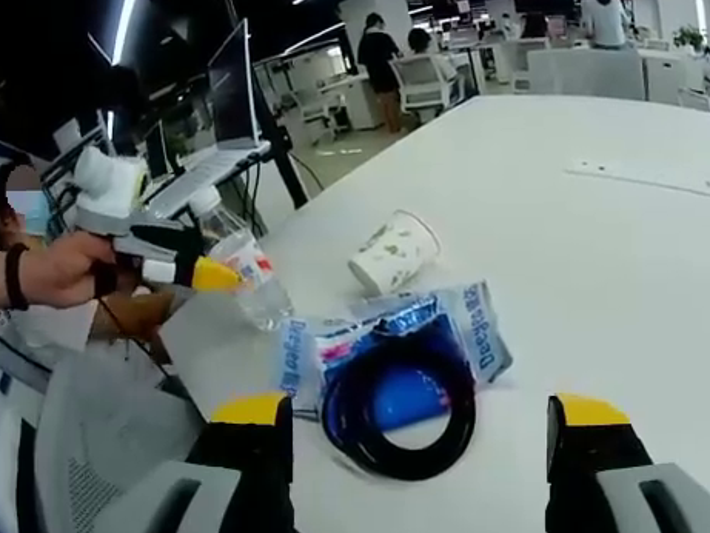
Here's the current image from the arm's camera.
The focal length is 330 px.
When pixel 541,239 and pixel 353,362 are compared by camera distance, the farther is pixel 541,239.
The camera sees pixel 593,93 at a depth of 76.6 cm.
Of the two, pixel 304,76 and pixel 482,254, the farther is pixel 304,76.
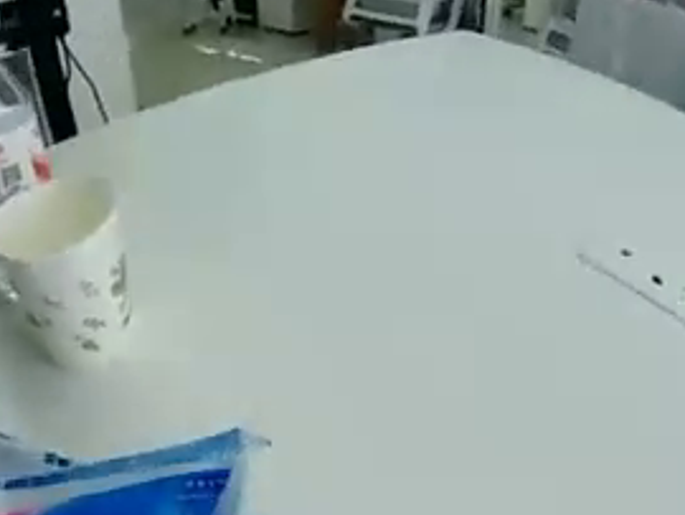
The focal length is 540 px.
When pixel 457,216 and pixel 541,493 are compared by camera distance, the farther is pixel 457,216.
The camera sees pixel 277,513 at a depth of 19.3 cm.
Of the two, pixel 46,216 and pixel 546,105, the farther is pixel 546,105.
